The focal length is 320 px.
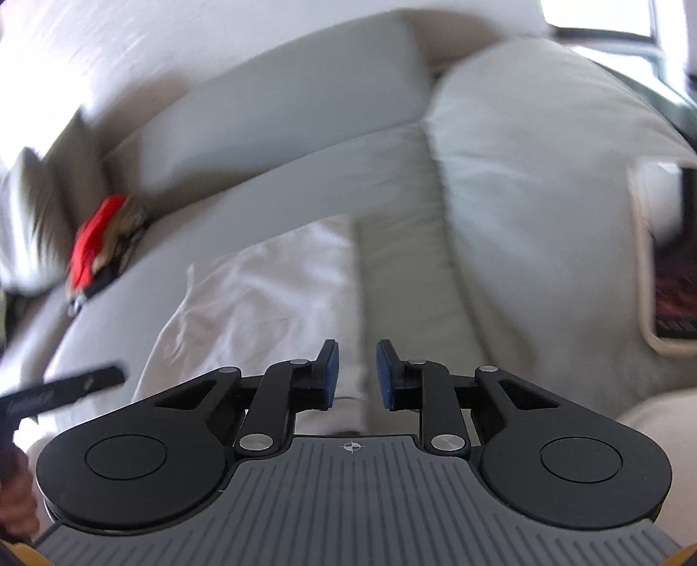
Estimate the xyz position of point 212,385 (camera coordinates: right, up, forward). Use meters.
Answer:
(-0.039, -0.030, 0.078)

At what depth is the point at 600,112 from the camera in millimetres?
249

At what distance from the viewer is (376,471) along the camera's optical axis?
0.160 ft

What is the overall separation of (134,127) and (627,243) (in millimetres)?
1142

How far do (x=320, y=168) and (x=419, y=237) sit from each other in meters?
0.28

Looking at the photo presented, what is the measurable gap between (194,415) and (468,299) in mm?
246

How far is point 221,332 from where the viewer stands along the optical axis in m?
0.30

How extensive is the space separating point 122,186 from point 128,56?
39.9cm

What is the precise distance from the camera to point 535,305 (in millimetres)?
213

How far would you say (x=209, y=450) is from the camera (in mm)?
51

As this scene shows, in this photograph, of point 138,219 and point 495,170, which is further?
point 138,219

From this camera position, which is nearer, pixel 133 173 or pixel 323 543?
pixel 323 543

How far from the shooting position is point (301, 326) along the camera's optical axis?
0.29 meters

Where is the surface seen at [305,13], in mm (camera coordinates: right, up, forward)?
(-114, 598, 558)

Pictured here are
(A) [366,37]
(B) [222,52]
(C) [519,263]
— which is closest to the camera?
(C) [519,263]

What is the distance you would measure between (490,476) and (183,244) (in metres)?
0.61

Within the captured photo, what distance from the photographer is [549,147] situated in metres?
0.27

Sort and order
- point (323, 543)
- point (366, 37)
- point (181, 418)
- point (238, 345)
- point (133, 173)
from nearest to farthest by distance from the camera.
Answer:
point (323, 543)
point (181, 418)
point (238, 345)
point (366, 37)
point (133, 173)

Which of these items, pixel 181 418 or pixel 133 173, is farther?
pixel 133 173

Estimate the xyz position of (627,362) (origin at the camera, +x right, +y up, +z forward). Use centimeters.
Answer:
(17.1, -5.6, 14.5)

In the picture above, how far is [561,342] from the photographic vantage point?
186 mm

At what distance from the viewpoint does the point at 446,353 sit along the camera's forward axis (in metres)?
0.23

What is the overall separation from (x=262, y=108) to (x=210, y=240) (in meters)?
0.32
